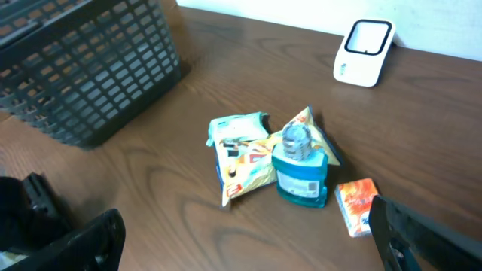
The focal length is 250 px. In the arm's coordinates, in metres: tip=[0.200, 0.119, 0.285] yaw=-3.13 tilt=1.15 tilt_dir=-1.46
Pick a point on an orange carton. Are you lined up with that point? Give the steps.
Orange carton: pixel (355, 193)
Where the gripper would land if it went straight down: below the image
Error right in the image ~ 0.116 m
Error up in the image ~ 0.132 m
Image right, in the arm's axes = (cos(yaw), sin(yaw)) = (cos(-3.13), sin(-3.13)) = (-1.000, -0.012)
Image up, in the arm's axes = (-sin(yaw), cos(yaw)) = (0.012, -1.000)
Move = error right * image right + error up * image up = 0.116 * (-1.000, -0.012) + 0.132 * (0.012, -1.000) = (-0.114, -0.133) m
New position = tip + move = (0.200, 0.119) + (-0.114, -0.133) = (0.086, -0.014) m
Length of the move = sqrt((-0.114)**2 + (-0.133)**2) = 0.175 m
Lined up (within 0.02 m)? 0.175 >= 0.02, so no
